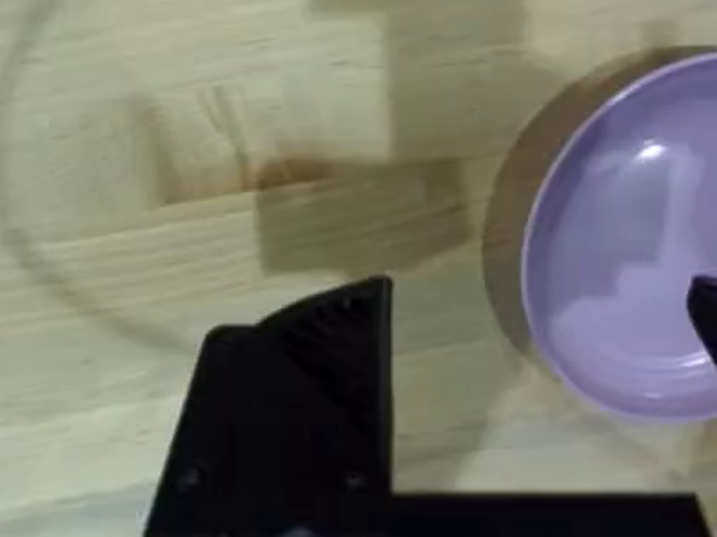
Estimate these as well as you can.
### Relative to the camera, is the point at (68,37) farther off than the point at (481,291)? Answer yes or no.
No.

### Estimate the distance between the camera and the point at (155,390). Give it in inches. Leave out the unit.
12.6

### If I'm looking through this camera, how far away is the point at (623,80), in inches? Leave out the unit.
11.3

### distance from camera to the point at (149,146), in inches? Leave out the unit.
11.2

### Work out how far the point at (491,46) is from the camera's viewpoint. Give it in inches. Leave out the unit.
11.0

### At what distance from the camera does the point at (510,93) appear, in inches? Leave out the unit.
11.3

